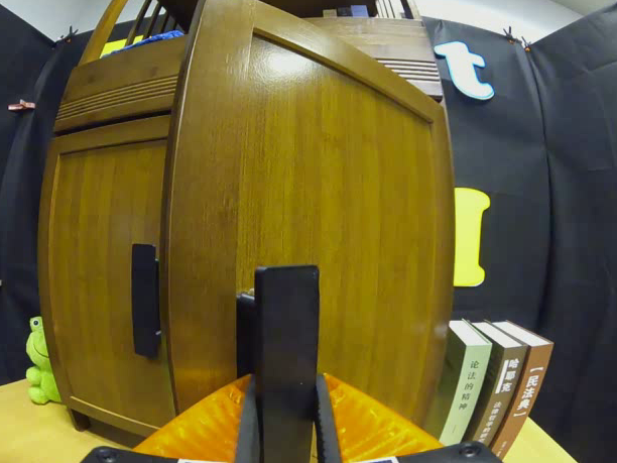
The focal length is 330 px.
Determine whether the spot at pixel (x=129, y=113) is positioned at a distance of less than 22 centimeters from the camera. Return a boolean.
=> false
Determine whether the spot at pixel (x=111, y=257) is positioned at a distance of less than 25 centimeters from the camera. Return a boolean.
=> false
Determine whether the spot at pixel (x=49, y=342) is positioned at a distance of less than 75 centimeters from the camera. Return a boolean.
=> true
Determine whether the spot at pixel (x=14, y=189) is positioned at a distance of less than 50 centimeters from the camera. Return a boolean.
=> false
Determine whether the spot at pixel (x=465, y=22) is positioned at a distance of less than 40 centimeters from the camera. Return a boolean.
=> false
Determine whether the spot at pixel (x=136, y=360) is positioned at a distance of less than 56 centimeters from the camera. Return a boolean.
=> true
